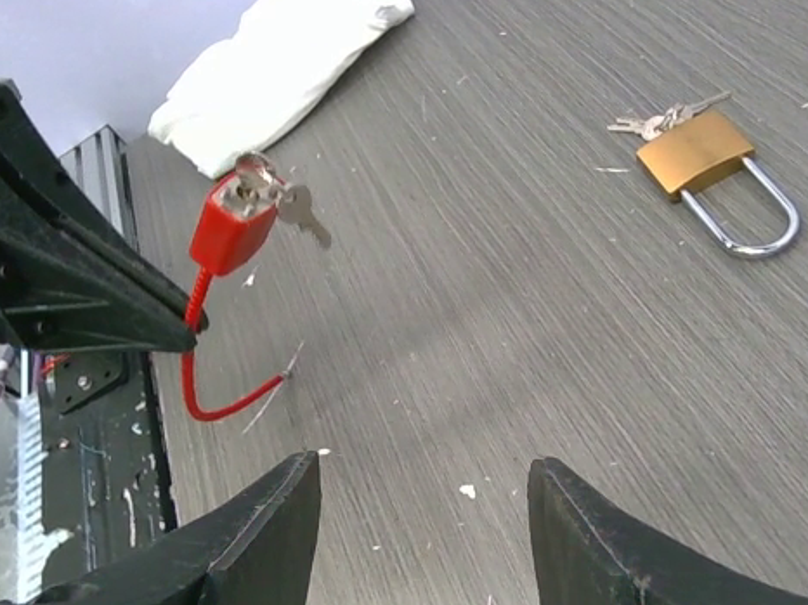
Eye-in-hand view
The horizontal offset in the image from the tool tip to the brass padlock seen at (703, 149) is 16.9 centimetres to the right.
Distance from the claw tips to the red padlock seen at (240, 214) is estimated at 13.4 centimetres.
The left/right gap between the gripper fingers and the key seen at (293, 207) measures 4.9 centimetres to the left.
Measured along the approach axis, the fingertips are short of the brass padlock seen at (703, 149) by 29.9 centimetres.
